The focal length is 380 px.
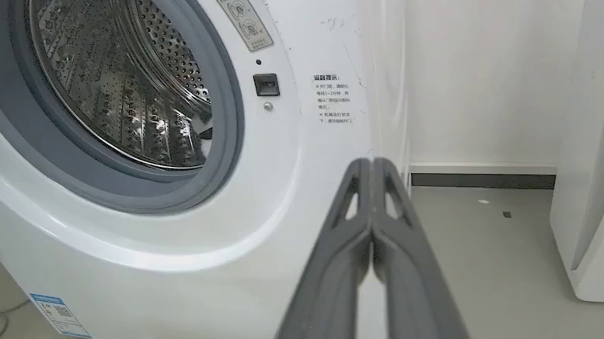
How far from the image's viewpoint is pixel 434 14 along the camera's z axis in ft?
2.37

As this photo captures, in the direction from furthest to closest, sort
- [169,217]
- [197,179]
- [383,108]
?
[169,217] → [197,179] → [383,108]

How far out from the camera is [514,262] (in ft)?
2.30

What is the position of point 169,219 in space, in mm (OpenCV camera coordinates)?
(-166, 63, 521)

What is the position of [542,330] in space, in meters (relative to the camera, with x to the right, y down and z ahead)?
(0.390, 0.267, 0.579)

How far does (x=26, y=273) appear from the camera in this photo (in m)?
0.67

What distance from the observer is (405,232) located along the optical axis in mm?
82

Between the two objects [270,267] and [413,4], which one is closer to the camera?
[270,267]

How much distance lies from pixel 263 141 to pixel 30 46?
0.37m

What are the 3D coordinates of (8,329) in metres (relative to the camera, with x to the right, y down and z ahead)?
(-0.582, 0.319, 0.854)

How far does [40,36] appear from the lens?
54.9 cm

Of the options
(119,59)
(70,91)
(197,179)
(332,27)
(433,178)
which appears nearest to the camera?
(332,27)

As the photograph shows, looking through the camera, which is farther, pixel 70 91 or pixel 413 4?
pixel 413 4

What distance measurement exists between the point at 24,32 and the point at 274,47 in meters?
0.38

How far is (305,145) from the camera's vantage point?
367mm

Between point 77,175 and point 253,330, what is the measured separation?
0.31m

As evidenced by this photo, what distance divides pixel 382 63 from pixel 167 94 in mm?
511

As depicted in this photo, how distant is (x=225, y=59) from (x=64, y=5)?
36.7cm

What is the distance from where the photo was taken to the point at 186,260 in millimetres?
540

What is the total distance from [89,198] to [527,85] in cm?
79.6

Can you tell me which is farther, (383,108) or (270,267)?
(270,267)

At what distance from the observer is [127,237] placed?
0.57m

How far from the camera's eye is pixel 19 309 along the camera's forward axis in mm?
893
